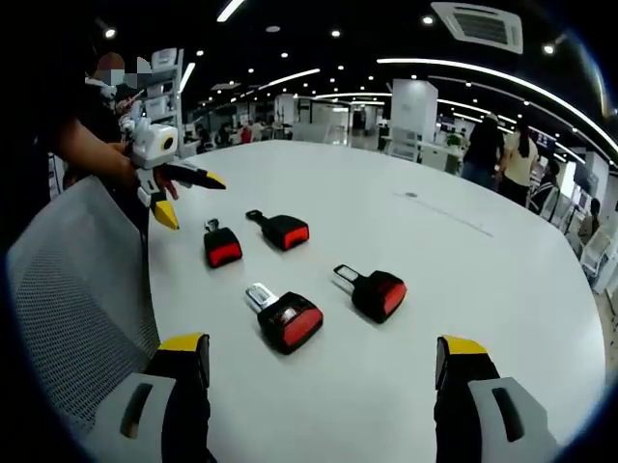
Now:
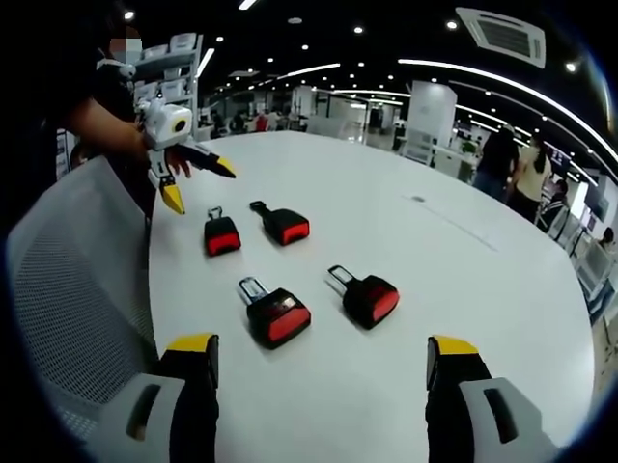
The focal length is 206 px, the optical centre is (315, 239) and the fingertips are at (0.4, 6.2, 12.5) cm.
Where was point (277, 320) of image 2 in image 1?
[291, 323]
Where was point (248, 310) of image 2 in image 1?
[259, 317]
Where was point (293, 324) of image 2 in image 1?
[306, 326]
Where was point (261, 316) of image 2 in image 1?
[274, 322]
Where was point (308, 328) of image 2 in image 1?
[321, 328]
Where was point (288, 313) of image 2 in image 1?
[300, 315]
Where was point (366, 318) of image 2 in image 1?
[377, 313]
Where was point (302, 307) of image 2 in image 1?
[314, 308]
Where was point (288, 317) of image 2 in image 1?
[301, 320]
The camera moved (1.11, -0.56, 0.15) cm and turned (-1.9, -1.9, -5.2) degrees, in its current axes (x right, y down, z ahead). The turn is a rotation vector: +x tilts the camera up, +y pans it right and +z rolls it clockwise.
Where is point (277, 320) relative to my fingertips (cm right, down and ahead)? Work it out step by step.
In image 1: (291, 323)
Lens distortion: small
With the camera's turn undone = (291, 323) rotated by (1.9, 1.9, 5.2) degrees = (291, 313)
Disparity in x = 291 - 277 = 14 px
Pixels from centre = 291 - 315 = -24 px
Depth = (focal length × move right - pixels from centre × move ahead) / disparity = (206 × 1.11 - (-24) × 0.15) / 14 = (228.66 - (-3.6)) / 14 = 232.26 / 14 = 16.6 cm
Right of the camera ≈ -3.3 cm
Down from the camera ≈ 6.9 cm
From the fingertips = (right, down, depth) - fingertips = (-3.3, 6.9, 16.6) - (0.4, 6.2, 12.5) = (-3.7, 0.7, 4.1) cm
If I closed now, would that point be between the fingertips? no
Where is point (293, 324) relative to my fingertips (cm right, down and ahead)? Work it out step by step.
In image 1: (306, 326)
Lens distortion: too large to triangulate
Estimated depth ≈ 17.3 cm
Right of the camera ≈ -2.0 cm
Down from the camera ≈ 7.6 cm
From the fingertips = (right, down, depth) - fingertips = (-2.0, 7.6, 17.3) - (0.4, 6.2, 12.5) = (-2.4, 1.4, 4.8) cm
If I closed now, would that point be between the fingertips? no
